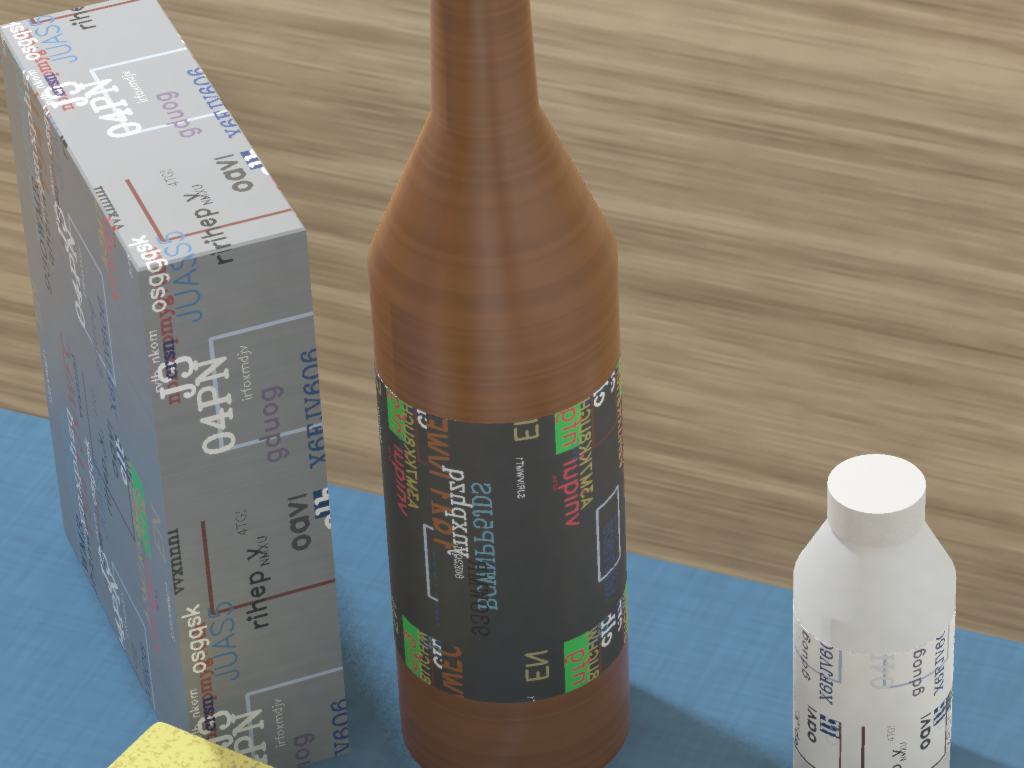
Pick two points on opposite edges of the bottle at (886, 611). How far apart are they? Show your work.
True size ≈ 5.0 cm
Endpoints: (793, 611), (954, 611)
Size in the image = 954 - 793 = 161 px
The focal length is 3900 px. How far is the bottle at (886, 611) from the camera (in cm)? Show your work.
Depth = focal length × true size / size in the image = 3900 × 5.0 / 161 = 121.1 cm
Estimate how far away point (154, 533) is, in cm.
122.2
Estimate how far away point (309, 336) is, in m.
1.181
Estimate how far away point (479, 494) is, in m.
1.188
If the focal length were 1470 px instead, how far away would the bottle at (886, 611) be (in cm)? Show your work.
Depth = focal length × true size / size in the image = 1470 × 5.0 / 161 = 45.7 cm
